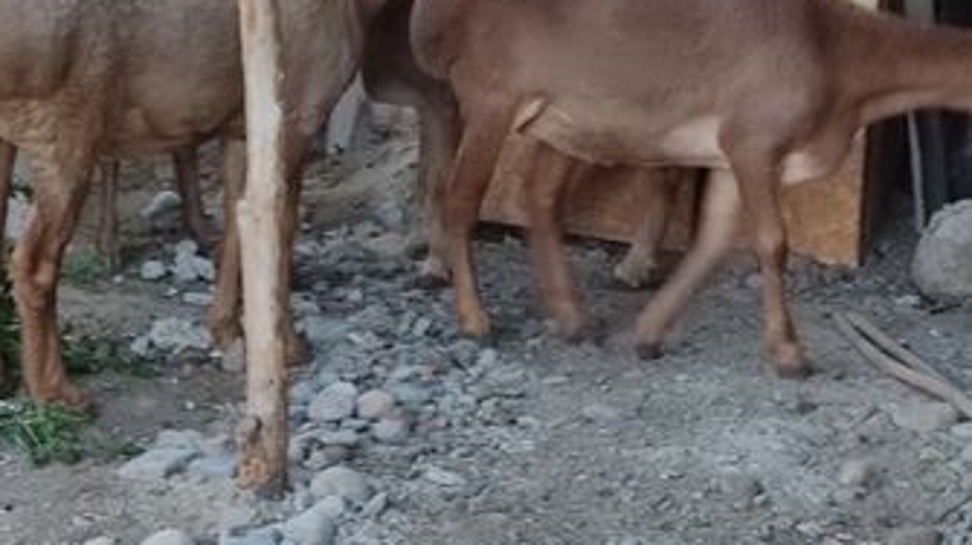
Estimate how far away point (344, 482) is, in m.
5.898
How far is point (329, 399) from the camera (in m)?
6.523
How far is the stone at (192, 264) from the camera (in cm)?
781.6
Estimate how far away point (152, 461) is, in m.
5.996
